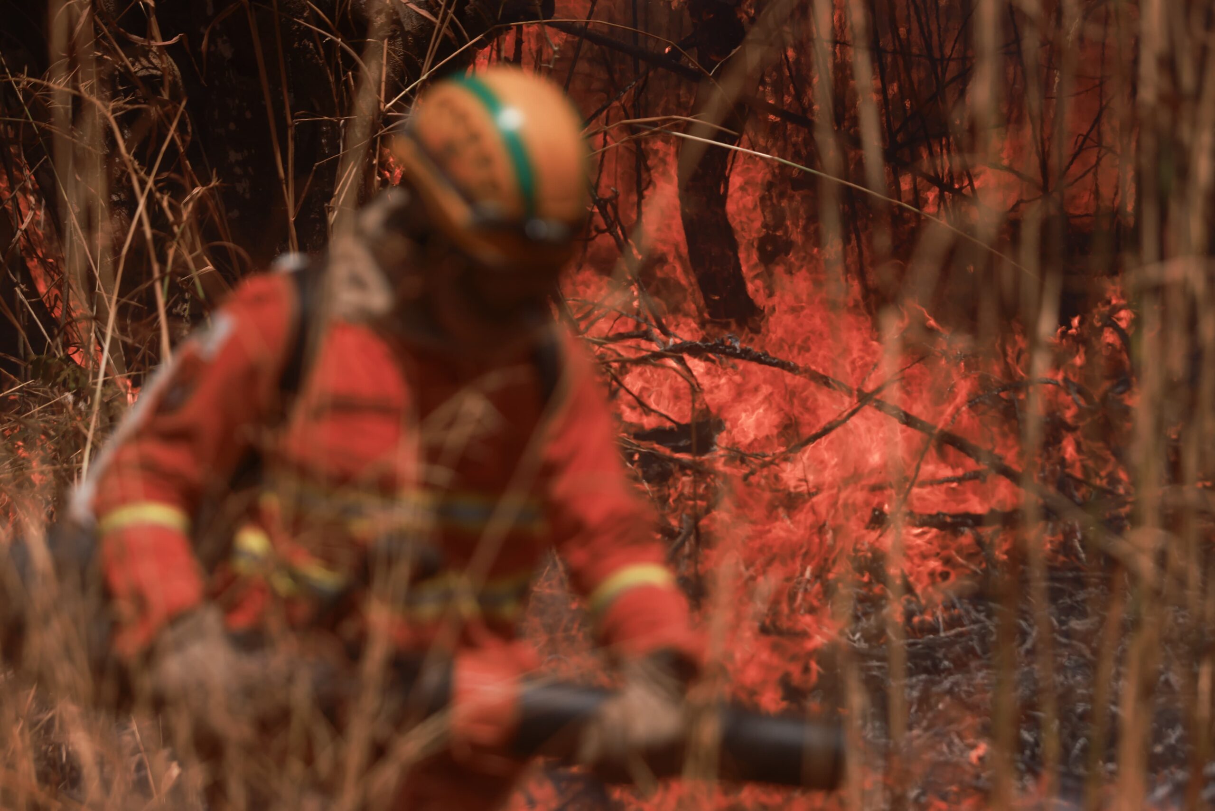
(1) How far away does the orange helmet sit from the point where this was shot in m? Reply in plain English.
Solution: The orange helmet sits 1.51m from the camera.
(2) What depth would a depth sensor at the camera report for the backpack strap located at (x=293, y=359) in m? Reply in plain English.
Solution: The backpack strap located at (x=293, y=359) appears at a camera distance of 1.59m.
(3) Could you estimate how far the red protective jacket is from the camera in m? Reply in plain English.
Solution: Along the camera's viewing axis, the red protective jacket is 1.64m out.
